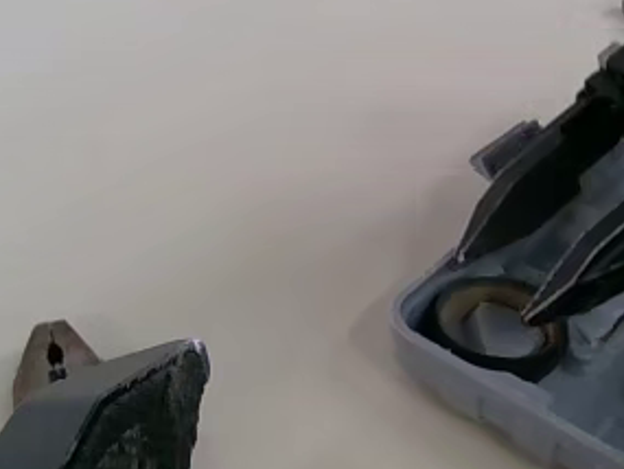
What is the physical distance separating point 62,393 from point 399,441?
0.551ft

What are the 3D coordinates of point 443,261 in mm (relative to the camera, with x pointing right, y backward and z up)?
(42, -271, -9)

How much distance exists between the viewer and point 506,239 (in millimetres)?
279

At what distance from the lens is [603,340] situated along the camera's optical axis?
0.833ft

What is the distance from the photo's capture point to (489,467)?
0.745 ft

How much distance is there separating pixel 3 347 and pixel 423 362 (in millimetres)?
124

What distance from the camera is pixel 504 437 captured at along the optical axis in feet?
0.770

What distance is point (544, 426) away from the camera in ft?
0.729

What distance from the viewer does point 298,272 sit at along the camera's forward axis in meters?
0.289

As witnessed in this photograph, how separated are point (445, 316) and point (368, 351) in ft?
0.084

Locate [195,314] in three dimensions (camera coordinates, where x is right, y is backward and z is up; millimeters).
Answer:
(-35, -275, -25)

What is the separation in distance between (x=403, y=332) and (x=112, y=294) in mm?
96

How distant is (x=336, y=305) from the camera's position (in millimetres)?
276

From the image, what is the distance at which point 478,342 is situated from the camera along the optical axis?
0.255 metres

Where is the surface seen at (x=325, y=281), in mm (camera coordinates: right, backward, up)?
(5, -285, -16)

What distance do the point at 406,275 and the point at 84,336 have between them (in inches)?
4.07

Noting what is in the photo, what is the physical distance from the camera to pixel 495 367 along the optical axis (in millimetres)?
242
